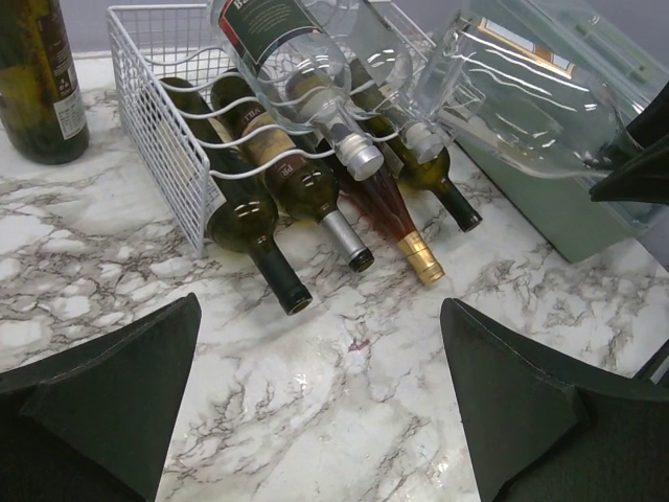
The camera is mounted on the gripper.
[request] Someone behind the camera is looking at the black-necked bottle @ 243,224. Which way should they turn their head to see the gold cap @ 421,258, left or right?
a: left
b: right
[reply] b: right
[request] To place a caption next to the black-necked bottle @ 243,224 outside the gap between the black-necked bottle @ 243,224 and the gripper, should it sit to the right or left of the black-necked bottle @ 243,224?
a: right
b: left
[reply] b: left
